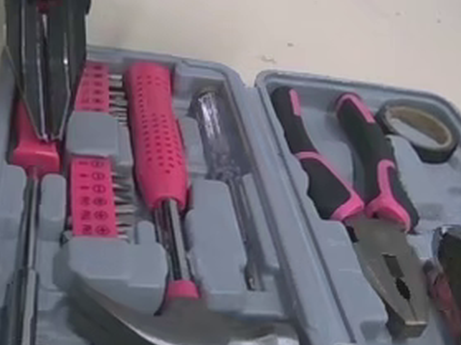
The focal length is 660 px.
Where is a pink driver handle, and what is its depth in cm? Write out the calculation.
Position in the image: (159, 149)
Endpoints: (132, 139), (180, 133)
Apparent span = sqrt((180 - 132)**2 + (139 - 133)**2) = 48 px
Real span ~ 2.1 cm
Distance = focal length * real span / apparent span = 660 * 2.1 / 48 = 28.9 cm
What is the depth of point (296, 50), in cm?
43.0
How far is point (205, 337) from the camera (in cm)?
21.0
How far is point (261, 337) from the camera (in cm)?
21.5
